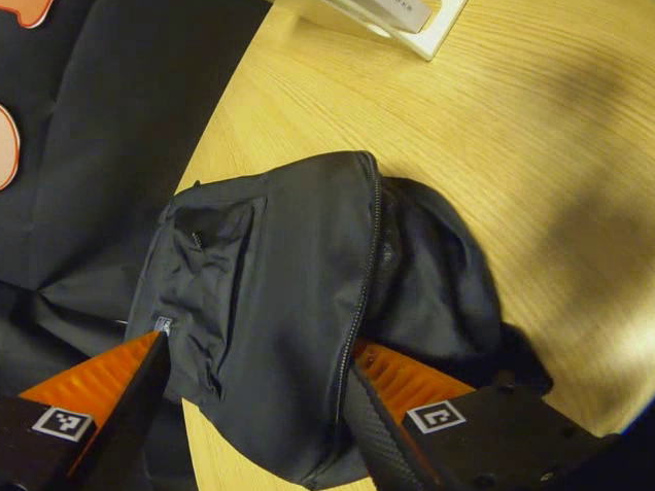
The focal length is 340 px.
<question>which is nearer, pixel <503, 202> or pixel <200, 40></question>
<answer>pixel <503, 202></answer>
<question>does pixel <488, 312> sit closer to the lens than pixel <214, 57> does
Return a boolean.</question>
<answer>true</answer>
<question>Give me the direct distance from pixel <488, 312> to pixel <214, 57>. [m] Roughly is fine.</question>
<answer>about 0.64 m</answer>
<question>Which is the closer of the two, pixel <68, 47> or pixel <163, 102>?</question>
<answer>pixel <68, 47></answer>
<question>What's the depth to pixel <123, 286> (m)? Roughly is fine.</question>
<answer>about 0.83 m</answer>
